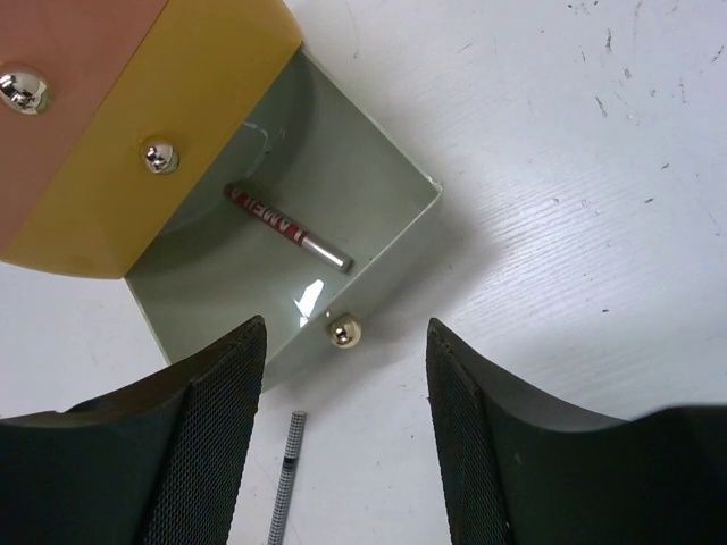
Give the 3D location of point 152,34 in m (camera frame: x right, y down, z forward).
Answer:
(-0.108, -0.125, 0.224)

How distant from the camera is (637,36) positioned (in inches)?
10.98

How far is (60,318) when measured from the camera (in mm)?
527

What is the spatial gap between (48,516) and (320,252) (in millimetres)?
292

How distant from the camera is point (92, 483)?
0.056 m

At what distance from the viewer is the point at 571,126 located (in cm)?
29.0

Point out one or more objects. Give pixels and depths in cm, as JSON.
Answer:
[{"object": "thin speckled pencil", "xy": [286, 483], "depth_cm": 35.0}, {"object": "red-and-silver stick", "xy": [290, 229], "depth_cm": 35.0}, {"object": "grey-green drawer", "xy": [364, 193], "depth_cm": 32.3}]

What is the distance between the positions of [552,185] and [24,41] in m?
0.294

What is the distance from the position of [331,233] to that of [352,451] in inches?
6.49

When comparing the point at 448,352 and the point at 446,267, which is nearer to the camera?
the point at 448,352

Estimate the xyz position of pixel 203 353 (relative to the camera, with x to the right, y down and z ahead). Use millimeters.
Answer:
(-39, 18, 108)

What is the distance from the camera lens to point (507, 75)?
315mm

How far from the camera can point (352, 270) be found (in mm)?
333

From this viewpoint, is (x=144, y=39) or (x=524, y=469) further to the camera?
(x=144, y=39)

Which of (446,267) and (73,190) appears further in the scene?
(446,267)

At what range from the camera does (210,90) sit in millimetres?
264

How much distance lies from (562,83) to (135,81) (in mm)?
264

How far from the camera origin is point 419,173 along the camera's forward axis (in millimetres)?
244
